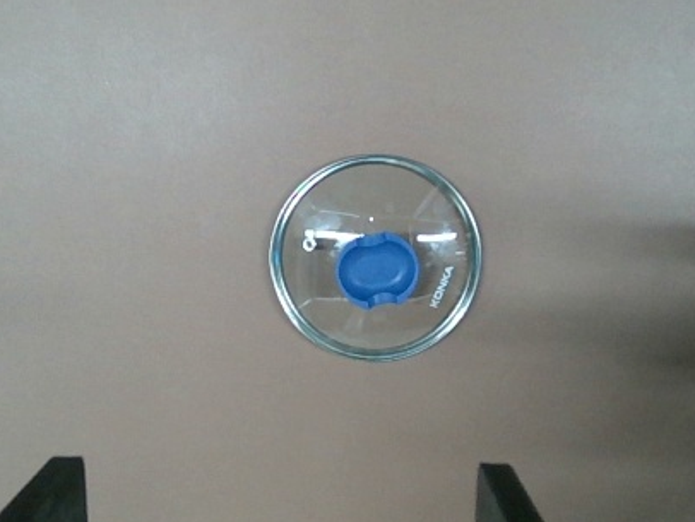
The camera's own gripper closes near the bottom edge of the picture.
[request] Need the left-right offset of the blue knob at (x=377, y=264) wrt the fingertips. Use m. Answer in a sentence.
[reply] Measured left/right from the fingertips, the blue knob at (x=377, y=264) sits 0.050 meters right.
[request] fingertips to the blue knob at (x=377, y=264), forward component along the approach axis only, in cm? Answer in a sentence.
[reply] The forward offset of the blue knob at (x=377, y=264) from the gripper's fingertips along the gripper's axis is 34.0 centimeters.
